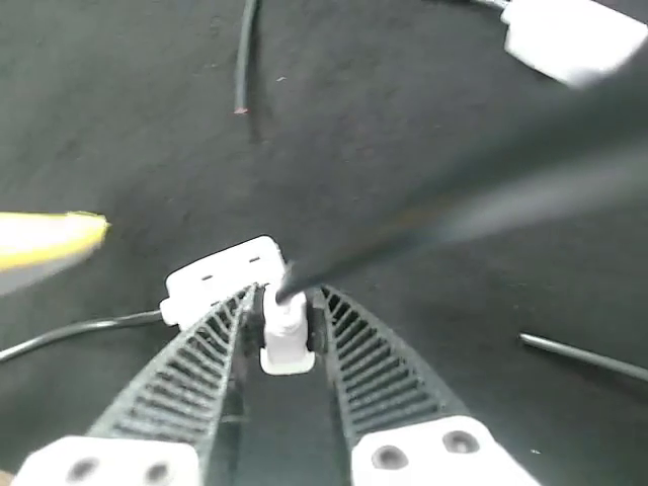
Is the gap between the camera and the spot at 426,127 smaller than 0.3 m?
Yes.
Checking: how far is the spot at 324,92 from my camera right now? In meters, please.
Depth: 0.243 m.
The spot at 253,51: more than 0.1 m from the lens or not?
Yes.
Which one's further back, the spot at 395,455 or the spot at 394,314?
Farther: the spot at 394,314
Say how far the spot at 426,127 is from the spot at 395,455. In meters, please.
0.185 m or so.
